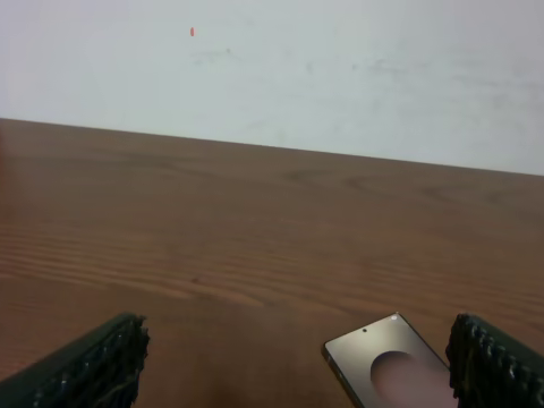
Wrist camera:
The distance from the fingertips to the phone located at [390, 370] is 21 centimetres.
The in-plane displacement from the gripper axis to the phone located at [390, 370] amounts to 7 centimetres to the right and 16 centimetres down.
